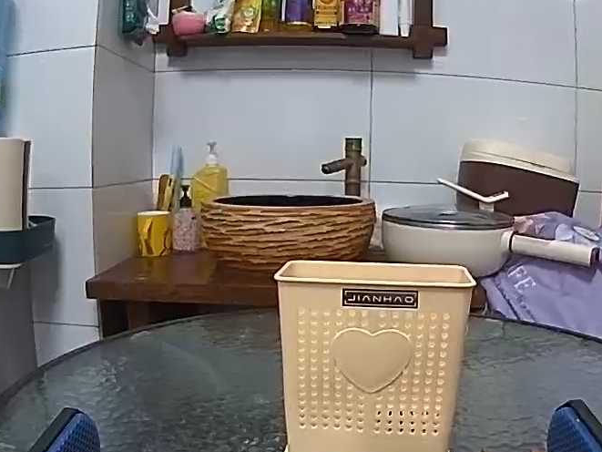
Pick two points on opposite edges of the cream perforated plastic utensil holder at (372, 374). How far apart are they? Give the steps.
Physical span: about 13.2 cm
Edge pixels: (282, 365), (460, 370)
Span in pixels = sqrt((460 - 282)^2 + (370 - 365)^2) = 178 px
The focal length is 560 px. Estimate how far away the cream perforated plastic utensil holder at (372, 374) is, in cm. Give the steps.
Distance from the camera = focal length * physical span / span in pixels = 560 * 13.2 / 178 = 41.5 cm
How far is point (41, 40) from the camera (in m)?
1.043
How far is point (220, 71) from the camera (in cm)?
145.4
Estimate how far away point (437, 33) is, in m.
1.380
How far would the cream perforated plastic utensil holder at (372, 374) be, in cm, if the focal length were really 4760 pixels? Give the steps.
Distance from the camera = focal length * physical span / span in pixels = 4760 * 13.2 / 178 = 353.0 cm
